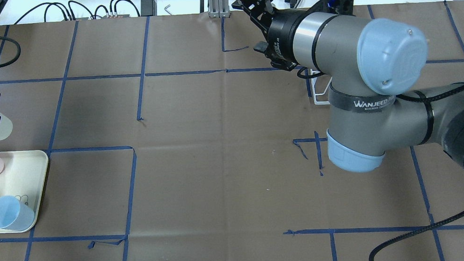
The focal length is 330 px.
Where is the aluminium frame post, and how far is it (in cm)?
(218, 8), 103.7 cm
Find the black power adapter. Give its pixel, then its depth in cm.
(148, 5), 119.7 cm
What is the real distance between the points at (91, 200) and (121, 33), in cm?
55.7
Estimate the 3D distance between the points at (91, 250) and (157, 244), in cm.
15.9
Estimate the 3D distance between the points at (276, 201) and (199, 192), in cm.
19.4
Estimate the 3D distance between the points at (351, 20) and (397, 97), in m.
0.119
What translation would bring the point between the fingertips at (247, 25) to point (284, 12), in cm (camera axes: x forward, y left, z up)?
-12.3, -4.3, -2.7
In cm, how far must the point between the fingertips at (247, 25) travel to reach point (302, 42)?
19.9
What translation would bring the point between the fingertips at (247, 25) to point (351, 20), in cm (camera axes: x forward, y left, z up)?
-21.3, -10.4, -7.4
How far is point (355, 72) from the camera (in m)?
0.374
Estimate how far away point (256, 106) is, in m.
0.924
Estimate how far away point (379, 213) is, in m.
0.788
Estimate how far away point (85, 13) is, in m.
1.211
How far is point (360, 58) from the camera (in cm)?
36.1
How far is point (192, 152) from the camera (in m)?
0.877
